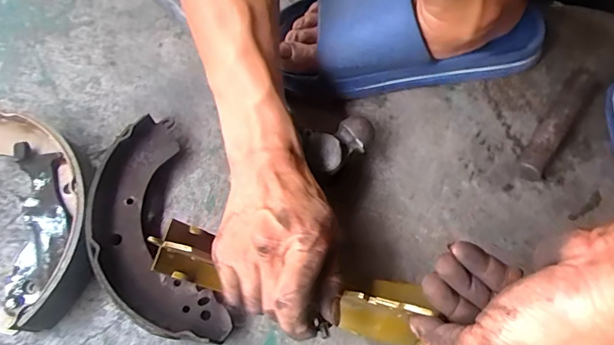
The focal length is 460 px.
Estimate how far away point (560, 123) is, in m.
0.429
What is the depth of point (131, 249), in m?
0.374
